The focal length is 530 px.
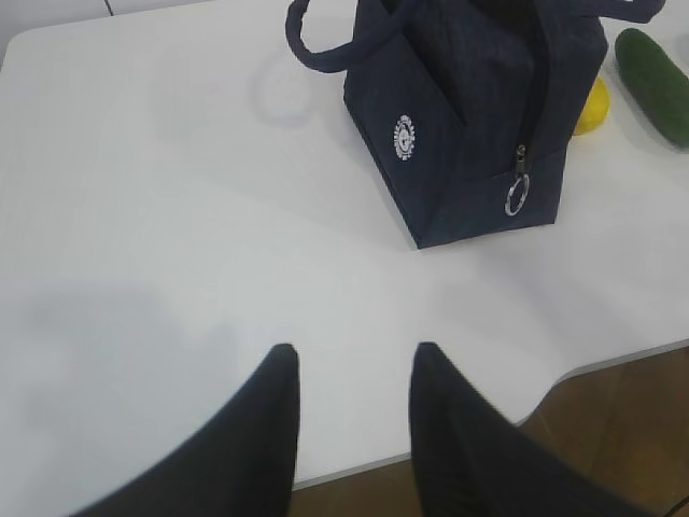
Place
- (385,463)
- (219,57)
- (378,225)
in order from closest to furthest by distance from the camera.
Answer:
(385,463) → (378,225) → (219,57)

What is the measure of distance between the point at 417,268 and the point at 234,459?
0.373 m

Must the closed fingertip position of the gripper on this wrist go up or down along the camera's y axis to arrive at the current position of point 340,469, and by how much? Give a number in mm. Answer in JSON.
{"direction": "down", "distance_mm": 116}

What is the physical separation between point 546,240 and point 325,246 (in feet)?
0.617

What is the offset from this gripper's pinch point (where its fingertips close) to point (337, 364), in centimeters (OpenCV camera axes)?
(-0.8, 5.9, 26.9)

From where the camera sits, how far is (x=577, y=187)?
489 millimetres

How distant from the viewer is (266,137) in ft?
1.777

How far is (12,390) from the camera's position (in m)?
0.388

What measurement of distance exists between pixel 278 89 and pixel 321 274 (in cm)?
25.0

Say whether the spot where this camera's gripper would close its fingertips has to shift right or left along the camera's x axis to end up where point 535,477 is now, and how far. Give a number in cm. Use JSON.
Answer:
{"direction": "right", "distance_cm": 2.2}

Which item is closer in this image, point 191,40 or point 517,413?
point 517,413

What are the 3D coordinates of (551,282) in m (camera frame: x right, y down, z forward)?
(0.165, 0.033, 0.425)

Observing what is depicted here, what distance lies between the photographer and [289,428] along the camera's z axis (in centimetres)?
10.3

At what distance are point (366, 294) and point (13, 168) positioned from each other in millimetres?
374

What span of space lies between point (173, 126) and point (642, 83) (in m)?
0.482

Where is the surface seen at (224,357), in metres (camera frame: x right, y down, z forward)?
(-0.090, 0.087, 0.397)

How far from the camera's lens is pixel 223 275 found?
1.448 ft

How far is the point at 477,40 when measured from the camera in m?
0.331

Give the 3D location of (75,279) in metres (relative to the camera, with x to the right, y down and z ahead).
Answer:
(-0.224, 0.032, 0.444)

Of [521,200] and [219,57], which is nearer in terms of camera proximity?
[521,200]

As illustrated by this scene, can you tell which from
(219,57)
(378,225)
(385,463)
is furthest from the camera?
(219,57)

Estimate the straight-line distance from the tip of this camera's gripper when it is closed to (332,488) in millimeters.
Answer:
261

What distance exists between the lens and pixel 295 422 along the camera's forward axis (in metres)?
0.109

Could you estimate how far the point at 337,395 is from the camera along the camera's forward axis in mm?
375

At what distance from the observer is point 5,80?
61.6cm

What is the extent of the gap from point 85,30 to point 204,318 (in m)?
0.470

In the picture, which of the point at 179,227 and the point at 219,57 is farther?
the point at 219,57
